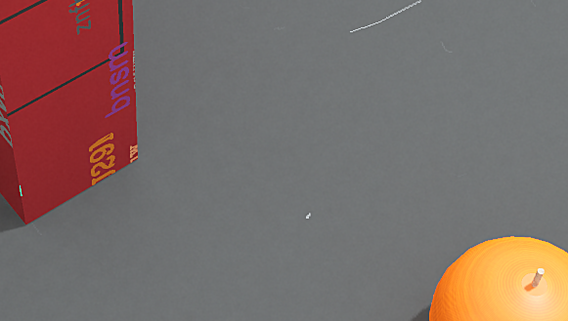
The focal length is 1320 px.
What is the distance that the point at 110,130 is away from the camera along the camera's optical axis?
1.801ft

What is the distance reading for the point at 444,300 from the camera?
0.502m

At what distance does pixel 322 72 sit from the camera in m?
0.616

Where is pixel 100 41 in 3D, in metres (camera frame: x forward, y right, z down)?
(0.499, -0.069, -0.045)

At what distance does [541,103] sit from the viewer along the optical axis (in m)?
0.616

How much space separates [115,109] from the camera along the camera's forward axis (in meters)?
0.540

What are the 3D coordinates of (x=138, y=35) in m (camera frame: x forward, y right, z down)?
(0.621, -0.068, -0.059)

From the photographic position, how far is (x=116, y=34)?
503 millimetres

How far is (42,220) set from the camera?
56.1 cm

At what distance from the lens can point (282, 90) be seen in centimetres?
60.9

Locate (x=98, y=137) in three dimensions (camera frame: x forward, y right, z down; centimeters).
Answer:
(54.6, -7.7, -1.0)

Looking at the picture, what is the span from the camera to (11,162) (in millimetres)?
524
